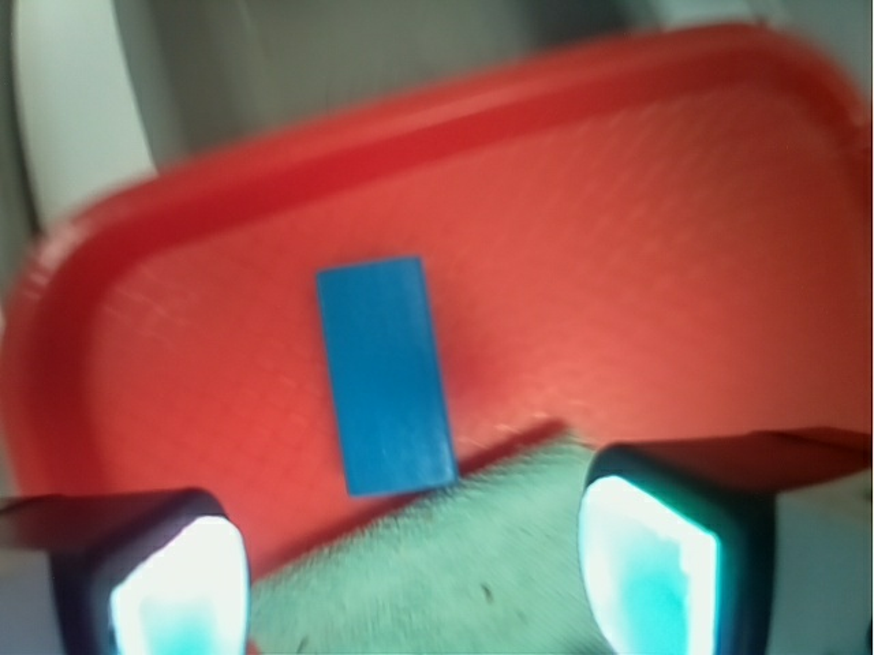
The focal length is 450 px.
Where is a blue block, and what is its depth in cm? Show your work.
Location: (387, 385)
Edges: (368, 264), (404, 492)
Size in the image = √((404 − 368)² + (492 − 264)²) = 231 px
Real size ≈ 6.3 cm
Depth = focal length × real size / size in the image = 450 × 6.3 / 231 = 12.3 cm
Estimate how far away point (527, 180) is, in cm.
13.4
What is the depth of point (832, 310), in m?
0.134
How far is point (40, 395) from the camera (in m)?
0.121
